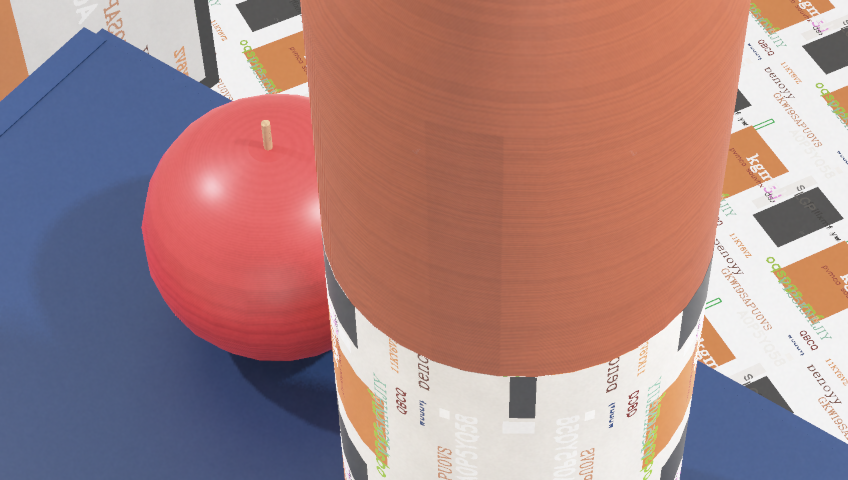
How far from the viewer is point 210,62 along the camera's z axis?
1080 mm

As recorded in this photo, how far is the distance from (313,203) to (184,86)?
136mm

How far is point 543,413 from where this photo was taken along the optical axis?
0.45 m

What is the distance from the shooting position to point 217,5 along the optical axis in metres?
2.44

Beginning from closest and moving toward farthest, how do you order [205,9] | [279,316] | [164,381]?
[279,316], [164,381], [205,9]

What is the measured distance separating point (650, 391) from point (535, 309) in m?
0.05

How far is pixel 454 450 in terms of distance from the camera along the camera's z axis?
1.520 ft

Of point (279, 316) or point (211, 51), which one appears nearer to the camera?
point (279, 316)

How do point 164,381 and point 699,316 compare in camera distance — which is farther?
point 164,381

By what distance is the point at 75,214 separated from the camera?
663mm

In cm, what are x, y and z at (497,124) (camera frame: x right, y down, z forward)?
(1.3, -2.1, 37.4)

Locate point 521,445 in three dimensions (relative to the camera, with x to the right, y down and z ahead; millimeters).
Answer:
(21, 45, 457)

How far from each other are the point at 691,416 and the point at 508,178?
0.805 ft

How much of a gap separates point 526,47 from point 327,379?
0.27 m

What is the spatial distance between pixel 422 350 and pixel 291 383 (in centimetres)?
19.0

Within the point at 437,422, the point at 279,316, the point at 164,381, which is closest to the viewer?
the point at 437,422

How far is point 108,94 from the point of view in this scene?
2.279 feet

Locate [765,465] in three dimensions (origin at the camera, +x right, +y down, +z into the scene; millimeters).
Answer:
(99, 65, 601)

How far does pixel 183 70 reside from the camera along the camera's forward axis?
41.95 inches

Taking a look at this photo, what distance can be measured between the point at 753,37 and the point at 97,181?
180.2 centimetres

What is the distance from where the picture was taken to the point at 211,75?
3.566 feet

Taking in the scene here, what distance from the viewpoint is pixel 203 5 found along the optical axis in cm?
104.7

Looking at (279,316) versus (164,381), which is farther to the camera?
(164,381)
